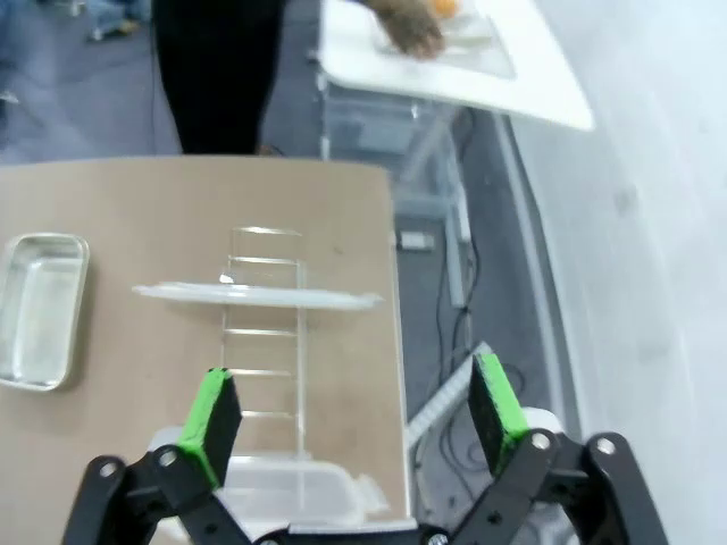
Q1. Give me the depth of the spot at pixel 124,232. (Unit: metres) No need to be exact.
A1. About 0.47 metres.

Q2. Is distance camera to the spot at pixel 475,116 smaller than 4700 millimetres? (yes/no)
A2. Yes

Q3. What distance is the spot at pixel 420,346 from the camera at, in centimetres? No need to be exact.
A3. About 160 centimetres.

